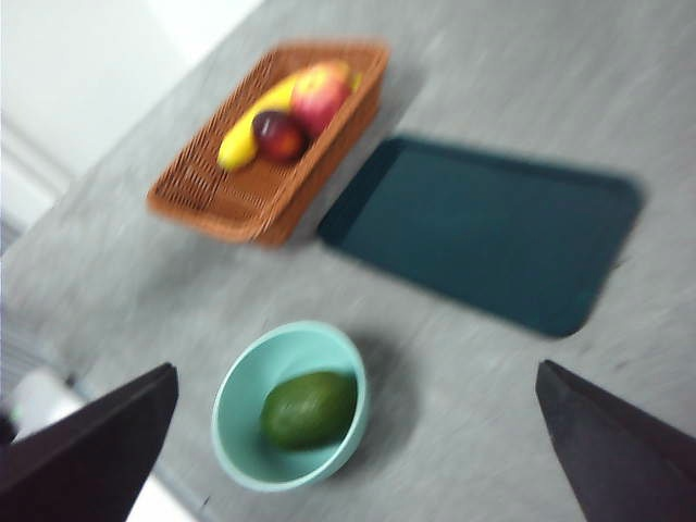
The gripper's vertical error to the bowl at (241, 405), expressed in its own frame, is 7 inches down.
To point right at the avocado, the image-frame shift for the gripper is down.
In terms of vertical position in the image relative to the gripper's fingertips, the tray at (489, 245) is further up.
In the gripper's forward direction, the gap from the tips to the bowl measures 8 inches.
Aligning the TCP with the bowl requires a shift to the left.
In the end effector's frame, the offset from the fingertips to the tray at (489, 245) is 4 inches right, 3 inches down and 12 inches forward.
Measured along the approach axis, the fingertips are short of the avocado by 7 inches.
